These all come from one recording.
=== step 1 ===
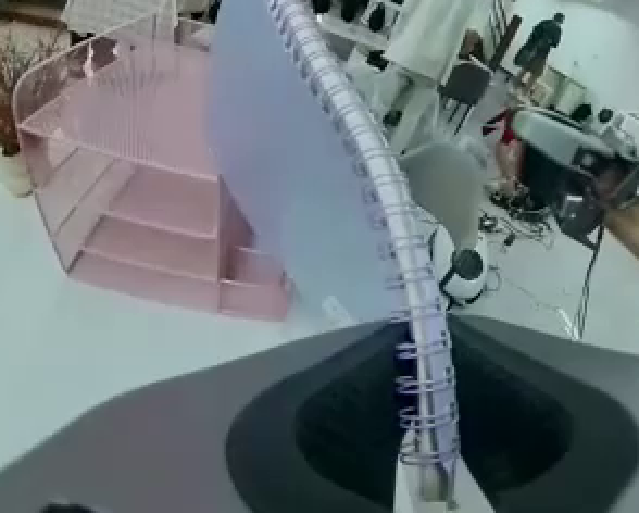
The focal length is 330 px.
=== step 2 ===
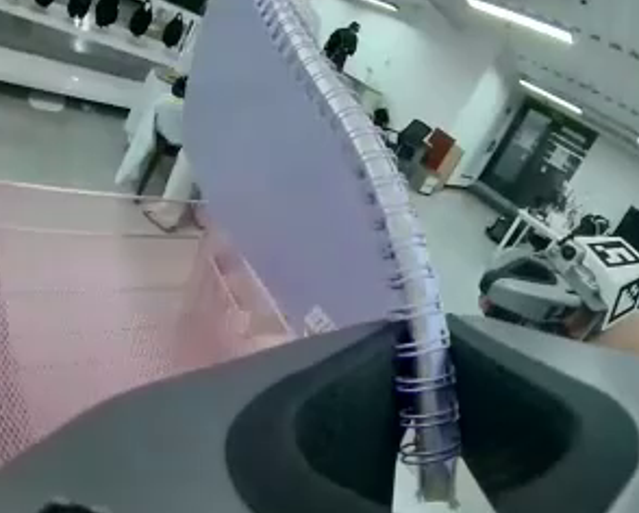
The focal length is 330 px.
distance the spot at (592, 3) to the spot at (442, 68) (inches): 115.9
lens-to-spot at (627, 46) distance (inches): 69.0
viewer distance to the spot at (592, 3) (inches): 60.6
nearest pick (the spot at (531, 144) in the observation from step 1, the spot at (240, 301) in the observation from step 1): spot at (531, 144) in the observation from step 1
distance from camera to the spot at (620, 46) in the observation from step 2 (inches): 72.1
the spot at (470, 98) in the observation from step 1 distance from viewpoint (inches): 103.3
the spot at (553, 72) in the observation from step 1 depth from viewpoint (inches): 152.4
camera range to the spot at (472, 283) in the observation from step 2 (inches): 126.4
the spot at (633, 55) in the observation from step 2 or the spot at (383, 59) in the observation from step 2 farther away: spot at (383, 59) in the observation from step 2
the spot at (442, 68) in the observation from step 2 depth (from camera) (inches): 170.1
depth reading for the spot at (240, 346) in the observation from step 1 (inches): 18.0
